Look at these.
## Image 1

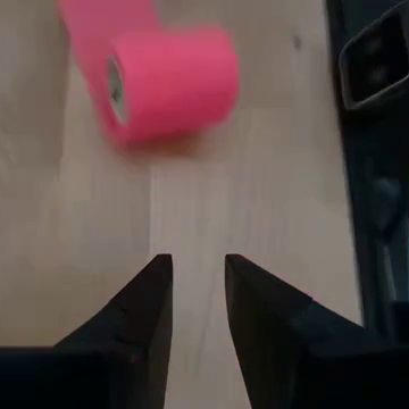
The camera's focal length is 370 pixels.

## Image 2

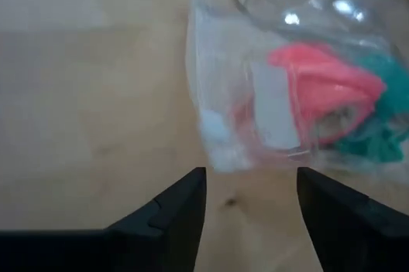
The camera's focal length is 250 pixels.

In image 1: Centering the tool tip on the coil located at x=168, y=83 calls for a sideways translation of 9mm left.
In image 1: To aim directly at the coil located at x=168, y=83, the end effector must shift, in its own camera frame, up.
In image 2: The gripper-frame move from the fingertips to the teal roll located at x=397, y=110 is 89mm right, 19mm up and 46mm forward.
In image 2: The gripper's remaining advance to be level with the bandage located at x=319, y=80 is 52mm.
